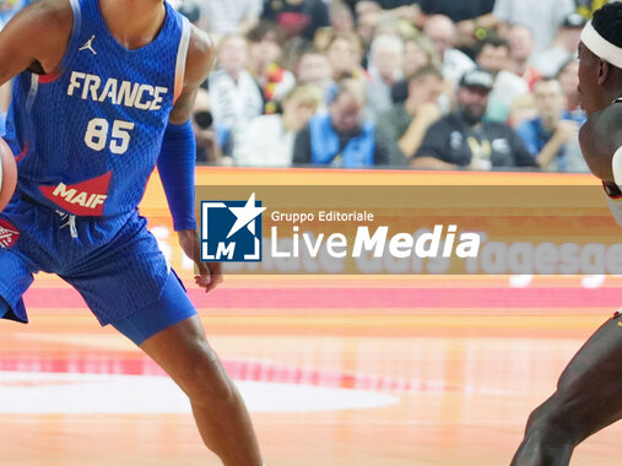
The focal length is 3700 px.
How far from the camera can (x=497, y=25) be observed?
32742 mm

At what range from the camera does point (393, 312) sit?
29158 mm

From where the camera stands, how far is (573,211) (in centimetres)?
2911

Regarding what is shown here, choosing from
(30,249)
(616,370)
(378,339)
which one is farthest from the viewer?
(378,339)

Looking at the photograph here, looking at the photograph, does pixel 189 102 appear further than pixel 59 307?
No

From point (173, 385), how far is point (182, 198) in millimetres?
8940

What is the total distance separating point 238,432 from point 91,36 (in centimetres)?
133

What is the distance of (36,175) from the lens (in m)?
11.1

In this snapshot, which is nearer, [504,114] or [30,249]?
[30,249]

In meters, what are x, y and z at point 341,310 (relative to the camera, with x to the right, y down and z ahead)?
(0.24, 0.61, 29.08)

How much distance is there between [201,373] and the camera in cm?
1124

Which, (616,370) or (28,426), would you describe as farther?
(28,426)

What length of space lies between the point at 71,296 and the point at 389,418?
10.2 meters

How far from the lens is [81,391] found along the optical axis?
20.0 m

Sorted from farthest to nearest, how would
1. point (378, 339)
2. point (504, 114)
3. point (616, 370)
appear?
point (504, 114) → point (378, 339) → point (616, 370)

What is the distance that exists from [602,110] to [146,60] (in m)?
2.01

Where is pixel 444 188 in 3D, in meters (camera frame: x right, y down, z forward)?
(1.03, -0.35, 28.61)

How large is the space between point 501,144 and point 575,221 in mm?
1144

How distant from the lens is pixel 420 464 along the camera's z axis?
15433 mm

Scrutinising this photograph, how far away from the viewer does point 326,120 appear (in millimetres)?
29668

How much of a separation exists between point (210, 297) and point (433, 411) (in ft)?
30.9

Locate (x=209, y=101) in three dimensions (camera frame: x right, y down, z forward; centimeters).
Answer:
(-82, -106, 2976)

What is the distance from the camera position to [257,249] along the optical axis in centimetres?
2819
